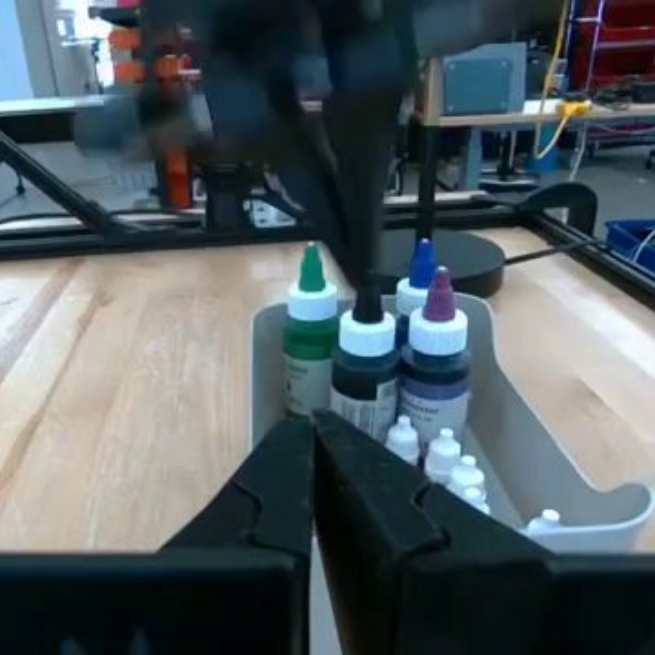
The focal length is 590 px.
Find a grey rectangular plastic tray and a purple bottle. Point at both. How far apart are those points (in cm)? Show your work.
Grey rectangular plastic tray: at (534, 479), depth ≈ 27.6 cm
Purple bottle: at (437, 361), depth ≈ 28.4 cm
Gap in the image plane ≈ 7.1 cm
Depth gap = 28.4 − 27.6 = 0.8 cm
Straight-line distance = √(gap in the image plane² + depth gap²) = √(7.1² + 0.8²) = 7.1 cm
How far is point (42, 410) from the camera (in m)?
0.415
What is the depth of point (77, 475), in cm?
34.8
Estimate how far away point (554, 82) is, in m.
2.238
